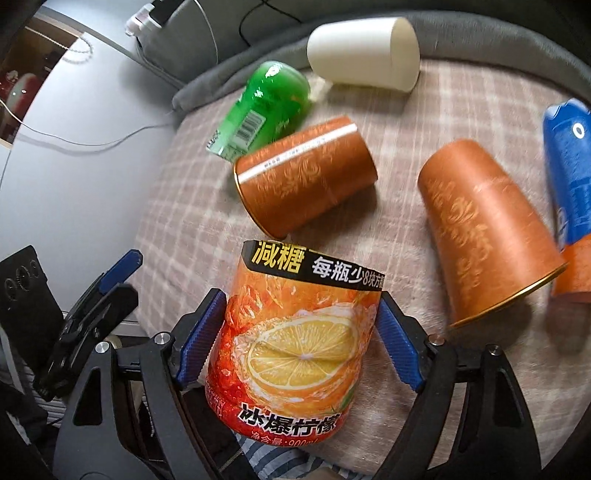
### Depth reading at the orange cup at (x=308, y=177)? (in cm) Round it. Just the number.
13

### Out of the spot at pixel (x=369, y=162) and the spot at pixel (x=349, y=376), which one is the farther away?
spot at pixel (x=369, y=162)

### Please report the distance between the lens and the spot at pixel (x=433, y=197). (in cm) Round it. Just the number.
10

